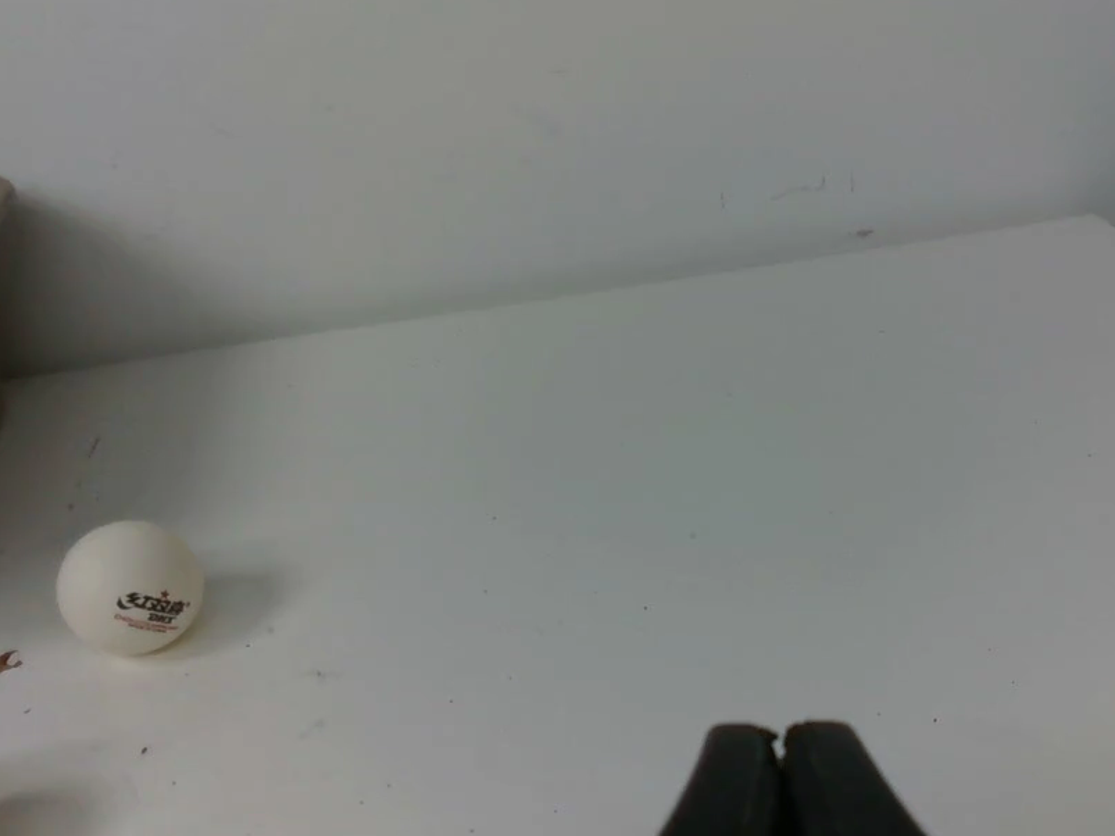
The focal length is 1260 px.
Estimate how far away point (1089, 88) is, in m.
0.592
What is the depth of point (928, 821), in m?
0.318
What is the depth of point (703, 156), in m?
0.573
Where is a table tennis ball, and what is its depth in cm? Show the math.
Pixel: (132, 575)
Endpoints: (80, 538), (178, 637)
Size in pixels = √((178 - 80)² + (637 - 538)²) = 139 px
Actual size ≈ 4.0 cm
Depth = focal length × actual size / size in pixels = 1260 × 4.0 / 139 = 36.3 cm
